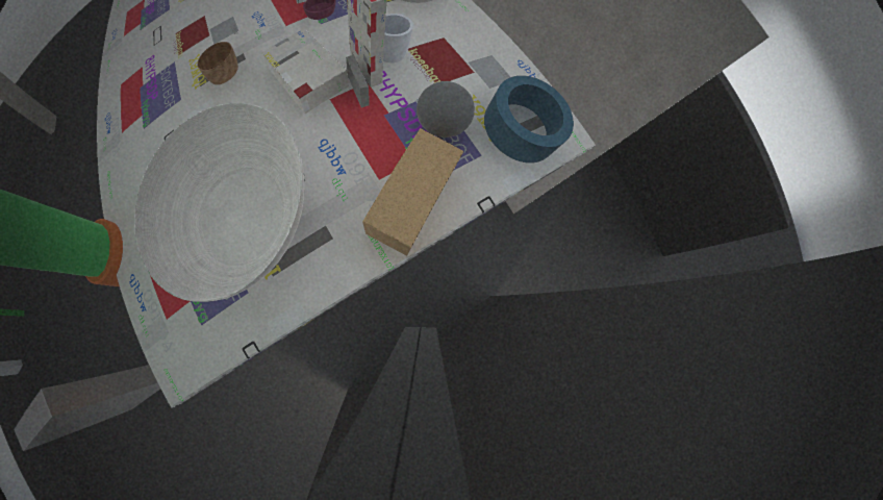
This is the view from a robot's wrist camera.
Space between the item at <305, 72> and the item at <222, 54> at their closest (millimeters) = 48
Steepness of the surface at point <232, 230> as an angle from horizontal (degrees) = 0
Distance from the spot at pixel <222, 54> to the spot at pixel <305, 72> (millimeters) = 171
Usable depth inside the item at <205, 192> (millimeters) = 79
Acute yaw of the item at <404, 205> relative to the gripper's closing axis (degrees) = 64
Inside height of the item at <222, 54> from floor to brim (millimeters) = 33
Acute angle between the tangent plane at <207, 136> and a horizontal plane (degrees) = 66
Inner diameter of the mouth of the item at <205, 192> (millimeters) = 190
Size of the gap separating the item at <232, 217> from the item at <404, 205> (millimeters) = 56
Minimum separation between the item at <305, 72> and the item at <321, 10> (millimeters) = 57
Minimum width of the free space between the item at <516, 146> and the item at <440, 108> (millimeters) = 25
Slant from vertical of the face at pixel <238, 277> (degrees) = 39
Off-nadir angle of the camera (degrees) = 14
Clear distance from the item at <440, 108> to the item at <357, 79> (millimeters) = 59
